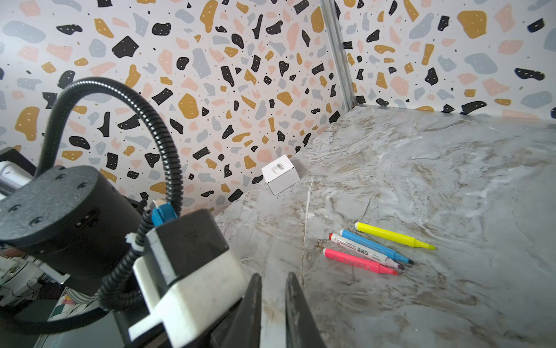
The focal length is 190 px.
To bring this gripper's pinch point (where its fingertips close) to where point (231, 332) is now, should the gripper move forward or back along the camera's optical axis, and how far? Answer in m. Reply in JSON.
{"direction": "back", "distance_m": 0.033}

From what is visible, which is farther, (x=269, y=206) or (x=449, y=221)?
(x=269, y=206)

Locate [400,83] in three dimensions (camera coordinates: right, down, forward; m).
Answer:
(0.388, -0.254, 0.599)

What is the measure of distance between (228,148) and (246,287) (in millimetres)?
607

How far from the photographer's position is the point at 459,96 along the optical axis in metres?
0.49

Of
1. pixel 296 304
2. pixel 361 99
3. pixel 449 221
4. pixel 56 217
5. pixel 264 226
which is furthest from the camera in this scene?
pixel 361 99

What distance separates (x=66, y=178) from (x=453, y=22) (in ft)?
2.24

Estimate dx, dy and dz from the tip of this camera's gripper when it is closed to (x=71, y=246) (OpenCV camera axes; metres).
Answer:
(-0.128, -0.007, 0.028)

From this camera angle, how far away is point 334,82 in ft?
2.47

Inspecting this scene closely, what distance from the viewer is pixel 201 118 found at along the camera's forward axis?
0.61m

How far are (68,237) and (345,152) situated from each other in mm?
578

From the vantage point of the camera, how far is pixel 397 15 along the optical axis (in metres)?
0.50

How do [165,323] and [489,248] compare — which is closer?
[165,323]

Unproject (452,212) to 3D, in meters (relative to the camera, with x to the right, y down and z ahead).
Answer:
(0.306, 0.063, 0.335)

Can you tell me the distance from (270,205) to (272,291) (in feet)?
0.73

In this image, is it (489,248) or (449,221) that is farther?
(449,221)

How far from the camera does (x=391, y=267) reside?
0.32 meters

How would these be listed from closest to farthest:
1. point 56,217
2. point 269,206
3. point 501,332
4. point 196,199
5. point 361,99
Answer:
point 56,217 → point 501,332 → point 269,206 → point 196,199 → point 361,99

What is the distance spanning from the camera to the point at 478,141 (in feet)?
1.34

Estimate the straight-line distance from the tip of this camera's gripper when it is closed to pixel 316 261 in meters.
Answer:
0.32

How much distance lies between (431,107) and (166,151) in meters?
0.70

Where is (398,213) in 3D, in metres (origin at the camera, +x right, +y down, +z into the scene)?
(0.239, 0.073, 0.374)

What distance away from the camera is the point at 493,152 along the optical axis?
0.38m

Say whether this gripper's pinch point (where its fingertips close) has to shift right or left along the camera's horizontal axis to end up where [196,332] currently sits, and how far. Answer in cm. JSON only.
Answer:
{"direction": "left", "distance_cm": 3.0}

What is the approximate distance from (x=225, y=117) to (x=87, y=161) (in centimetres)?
38.5

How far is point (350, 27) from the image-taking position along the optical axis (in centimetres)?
62.6

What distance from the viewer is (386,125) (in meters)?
0.58
